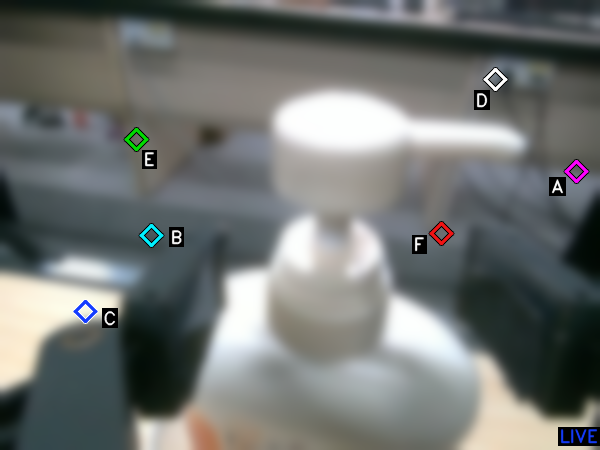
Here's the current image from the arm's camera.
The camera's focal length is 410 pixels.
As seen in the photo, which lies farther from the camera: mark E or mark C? Mark E
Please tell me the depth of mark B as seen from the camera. 1.51 metres
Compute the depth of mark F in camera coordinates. 1.58 metres
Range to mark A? 1.38 metres
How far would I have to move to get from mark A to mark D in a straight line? 0.45 metres
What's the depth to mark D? 1.27 metres
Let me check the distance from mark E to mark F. 1.25 metres
